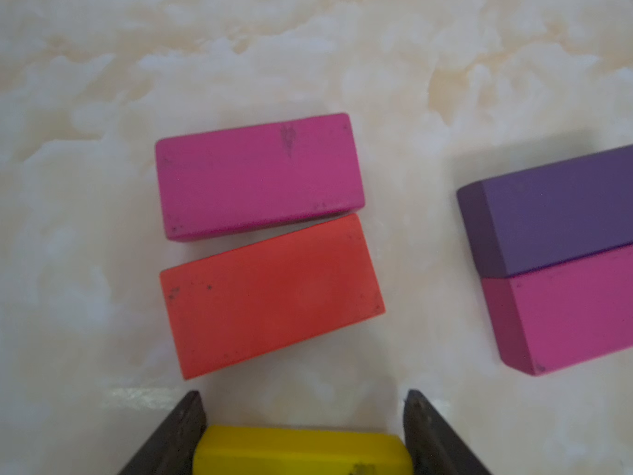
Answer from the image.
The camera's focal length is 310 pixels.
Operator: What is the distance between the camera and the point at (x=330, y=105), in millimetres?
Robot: 112 mm
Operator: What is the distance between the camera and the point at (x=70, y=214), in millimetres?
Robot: 98 mm
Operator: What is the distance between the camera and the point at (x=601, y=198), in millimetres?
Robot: 104 mm
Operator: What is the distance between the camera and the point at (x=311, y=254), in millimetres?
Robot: 92 mm
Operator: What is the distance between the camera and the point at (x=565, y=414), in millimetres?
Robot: 111 mm
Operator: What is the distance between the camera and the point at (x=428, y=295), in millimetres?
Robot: 109 mm
